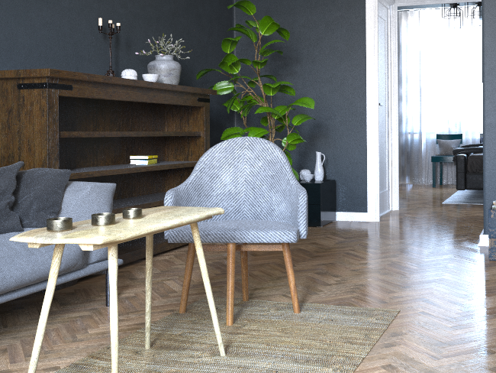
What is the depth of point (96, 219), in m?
2.107
